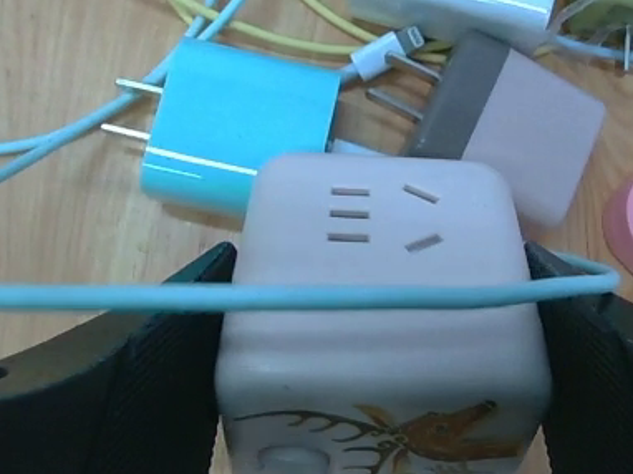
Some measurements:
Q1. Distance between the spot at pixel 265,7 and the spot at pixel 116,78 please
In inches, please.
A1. 2 inches

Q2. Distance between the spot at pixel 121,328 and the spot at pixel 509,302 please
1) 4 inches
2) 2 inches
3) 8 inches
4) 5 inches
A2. 2

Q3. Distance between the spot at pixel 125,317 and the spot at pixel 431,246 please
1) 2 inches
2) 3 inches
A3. 1

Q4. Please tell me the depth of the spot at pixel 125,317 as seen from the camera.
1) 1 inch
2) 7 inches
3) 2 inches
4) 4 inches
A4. 4

